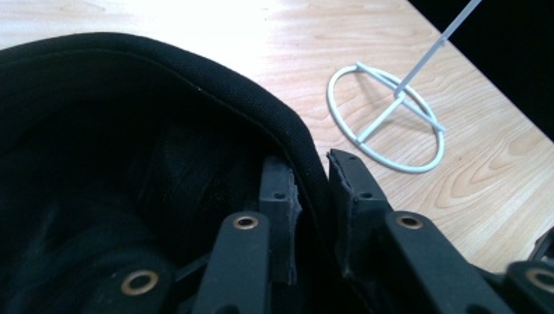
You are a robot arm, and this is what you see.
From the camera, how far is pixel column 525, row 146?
Looks like 0.380 metres.
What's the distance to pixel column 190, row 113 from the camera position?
Estimated at 0.135 metres.
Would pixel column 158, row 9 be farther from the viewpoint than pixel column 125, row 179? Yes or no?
yes
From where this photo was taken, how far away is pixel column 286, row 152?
Approximately 0.094 metres.
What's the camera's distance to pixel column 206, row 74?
The depth is 0.089 metres.
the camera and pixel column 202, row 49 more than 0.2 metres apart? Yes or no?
yes
